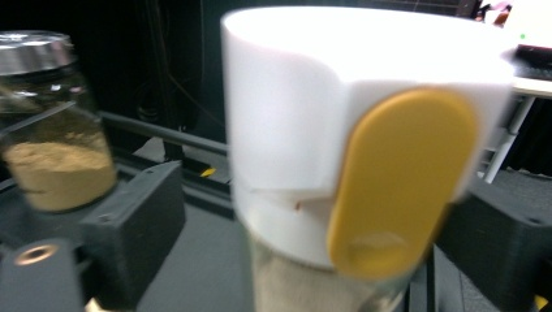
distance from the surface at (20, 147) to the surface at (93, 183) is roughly 4.8 cm
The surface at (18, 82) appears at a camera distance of 17.4 cm.
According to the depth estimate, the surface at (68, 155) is 19.5 cm from the camera.
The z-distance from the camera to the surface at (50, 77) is 18.2 cm.
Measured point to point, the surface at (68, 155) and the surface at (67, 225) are 4.9 cm apart.
